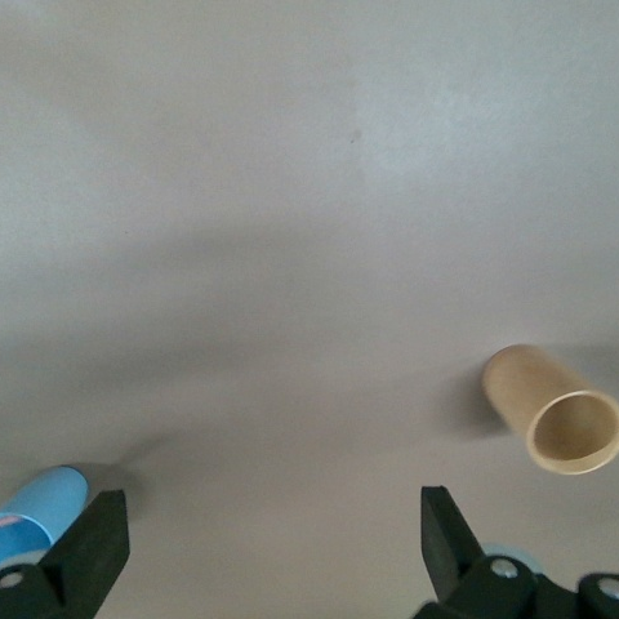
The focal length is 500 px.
**Question:** Going 0.1 m along the direction the fingers point: short of the pale-pink chopstick still? Reply YES or NO.
**Answer:** YES

**Question:** Does the end effector need a leftward or rightward shift to align with the blue cup seen at (49, 503)?
**Answer:** left

**Question:** how far do the fingers have to go forward to get to the blue cup seen at (49, 503)
Answer in m. A rough figure will do.
**Answer:** 0.33 m

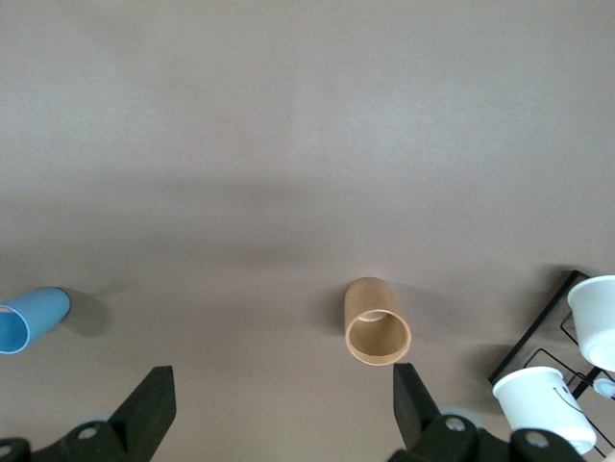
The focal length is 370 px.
**Question:** Going 0.61 m along the direction the fingers point: short of the tan cup still? Reply YES or NO.
**Answer:** NO

**Question:** Does the end effector need a leftward or rightward shift to align with the tan cup?
**Answer:** right

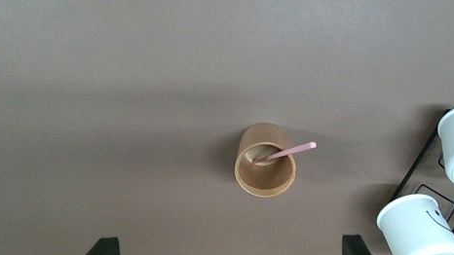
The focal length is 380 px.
**Question:** Going 0.2 m along the direction the fingers point: short of the tan cup seen at (267, 178) still? Reply YES or NO.
**Answer:** YES

**Question:** Does the end effector need a leftward or rightward shift to align with the white cup seen at (427, 251)?
**Answer:** right

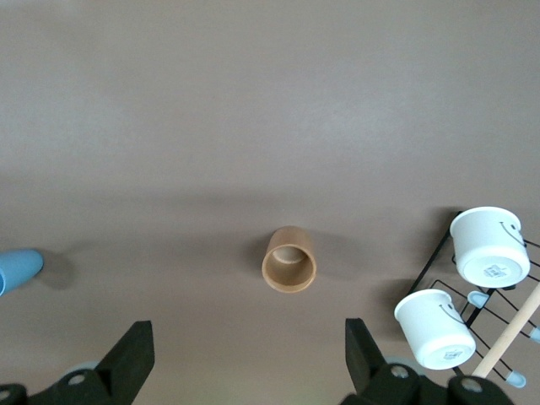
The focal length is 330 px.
**Question:** Going 0.6 m along the direction the fingers point: short of the white cup seen at (492, 259) still? Reply YES or NO.
**Answer:** NO

**Question:** Does the end effector need a leftward or rightward shift to align with the tan cup seen at (289, 265)?
**Answer:** right

